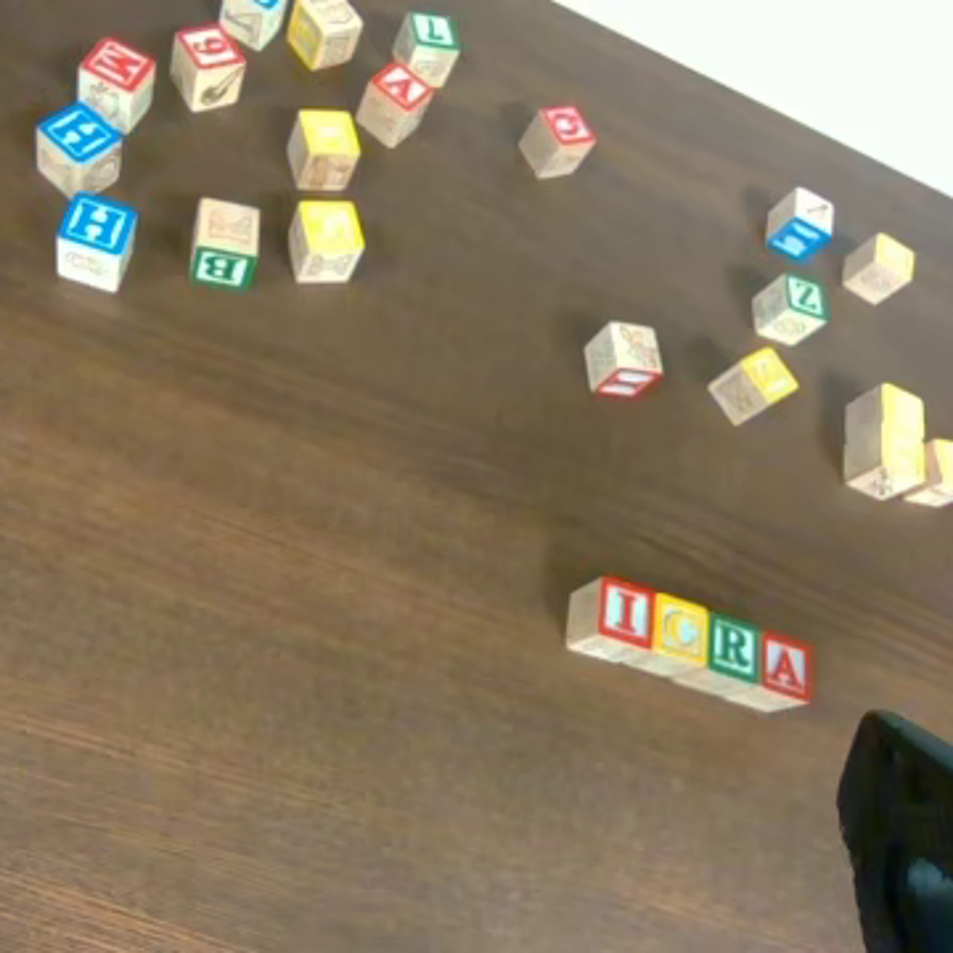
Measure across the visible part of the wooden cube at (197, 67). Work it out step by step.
Physical size ≈ 3.9 cm
Edge pixels: (173, 67), (244, 67)
Size in the image = 244 - 173 = 71 px
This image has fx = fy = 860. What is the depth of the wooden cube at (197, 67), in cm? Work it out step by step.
Depth = focal length * physical size / size in the image = 860 * 3.9 / 71 = 47.2 cm
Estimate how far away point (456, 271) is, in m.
0.503
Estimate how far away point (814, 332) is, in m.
0.581
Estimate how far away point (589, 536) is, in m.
0.458
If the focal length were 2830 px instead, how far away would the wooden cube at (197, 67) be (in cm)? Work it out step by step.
Depth = focal length * physical size / size in the image = 2830 * 3.9 / 71 = 155.5 cm
